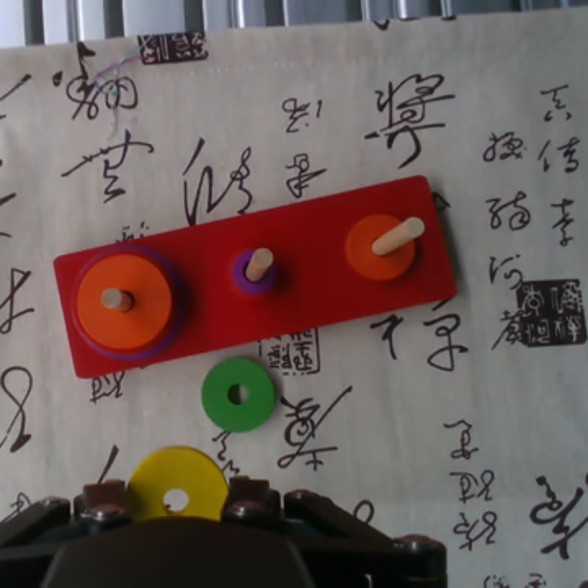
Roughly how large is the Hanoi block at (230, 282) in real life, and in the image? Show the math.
True size ~ 17.7 cm
Edges: (65, 319), (442, 235)
Apparent size = sqrt((442 - 65)**2 + (319 - 235)**2) = 386 px
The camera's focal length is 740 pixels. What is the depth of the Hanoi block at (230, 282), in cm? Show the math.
Depth = focal length * true size / apparent size = 740 * 17.7 / 386 = 33.9 cm
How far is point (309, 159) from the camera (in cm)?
35.9
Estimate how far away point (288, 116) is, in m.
0.360
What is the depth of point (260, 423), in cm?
34.2
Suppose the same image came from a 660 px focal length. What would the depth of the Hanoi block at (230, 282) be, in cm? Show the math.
Depth = focal length * true size / apparent size = 660 * 17.7 / 386 = 30.3 cm
